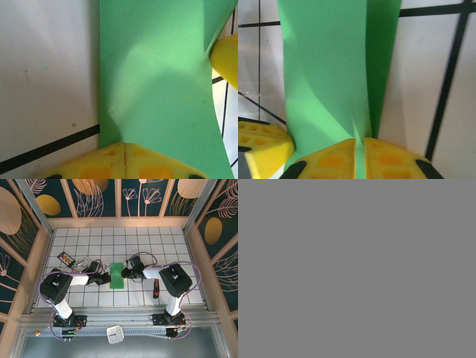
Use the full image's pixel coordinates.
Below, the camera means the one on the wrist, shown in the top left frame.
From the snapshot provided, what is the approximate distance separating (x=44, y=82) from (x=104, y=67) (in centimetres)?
2.4

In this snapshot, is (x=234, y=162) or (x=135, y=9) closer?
(x=135, y=9)

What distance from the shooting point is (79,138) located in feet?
0.261

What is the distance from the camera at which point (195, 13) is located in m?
0.110

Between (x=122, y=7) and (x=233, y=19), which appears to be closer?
(x=122, y=7)

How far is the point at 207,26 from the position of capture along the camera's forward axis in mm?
119

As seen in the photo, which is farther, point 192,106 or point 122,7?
point 192,106

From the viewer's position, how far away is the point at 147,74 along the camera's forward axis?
9.6 cm

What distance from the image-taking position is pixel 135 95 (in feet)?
0.306

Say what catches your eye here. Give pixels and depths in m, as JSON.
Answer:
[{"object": "paper", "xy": [161, 58], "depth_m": 0.100}]

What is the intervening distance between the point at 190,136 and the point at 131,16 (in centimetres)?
8.8

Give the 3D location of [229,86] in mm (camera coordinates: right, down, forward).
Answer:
(92, -2, 168)

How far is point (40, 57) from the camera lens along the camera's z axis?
63 mm

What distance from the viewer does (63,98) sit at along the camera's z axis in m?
0.072

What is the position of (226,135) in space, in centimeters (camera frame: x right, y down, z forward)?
(9.6, 4.2, 18.4)

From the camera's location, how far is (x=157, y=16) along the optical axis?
9.2 centimetres

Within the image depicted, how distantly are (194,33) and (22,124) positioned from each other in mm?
98

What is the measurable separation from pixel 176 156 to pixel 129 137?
0.044 m
